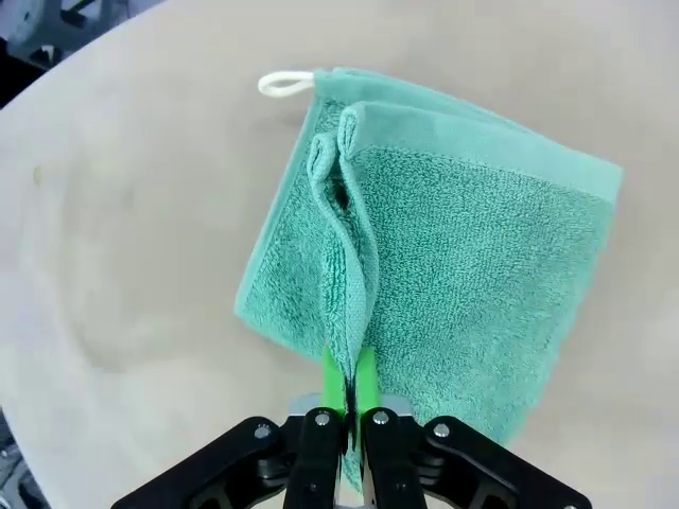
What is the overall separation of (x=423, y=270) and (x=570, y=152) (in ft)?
0.32

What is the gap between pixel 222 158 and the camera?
234mm

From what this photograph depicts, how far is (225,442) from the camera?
0.09 meters

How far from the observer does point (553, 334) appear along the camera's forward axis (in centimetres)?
18.7

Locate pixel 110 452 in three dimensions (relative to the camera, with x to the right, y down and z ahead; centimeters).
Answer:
(-25.0, 20.7, 33.0)

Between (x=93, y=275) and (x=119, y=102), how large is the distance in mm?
145

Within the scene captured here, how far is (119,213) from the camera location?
26.3 cm

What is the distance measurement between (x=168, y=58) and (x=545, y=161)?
252 mm

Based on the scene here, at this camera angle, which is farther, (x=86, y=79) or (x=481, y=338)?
(x=86, y=79)

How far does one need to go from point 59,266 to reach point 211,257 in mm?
183

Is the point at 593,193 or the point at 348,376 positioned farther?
the point at 593,193

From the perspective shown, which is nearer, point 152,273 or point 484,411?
point 484,411

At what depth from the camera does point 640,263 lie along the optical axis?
0.603ft

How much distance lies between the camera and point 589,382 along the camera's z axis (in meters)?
0.20

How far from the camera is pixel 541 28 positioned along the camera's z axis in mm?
174

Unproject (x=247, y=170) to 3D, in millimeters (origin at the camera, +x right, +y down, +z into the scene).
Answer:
(-58, -57, 231)

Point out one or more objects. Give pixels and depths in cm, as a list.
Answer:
- towel (466, 243): 17.5 cm

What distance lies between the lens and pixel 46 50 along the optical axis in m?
1.06
